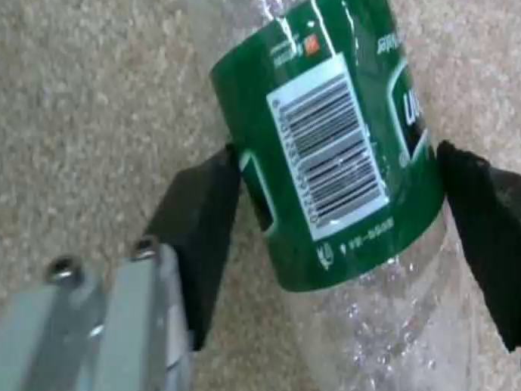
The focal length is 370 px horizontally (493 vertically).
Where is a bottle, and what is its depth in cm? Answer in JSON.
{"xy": [299, 46], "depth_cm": 10.8}
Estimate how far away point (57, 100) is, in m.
0.121
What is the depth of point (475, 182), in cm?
11.0
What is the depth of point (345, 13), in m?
0.109
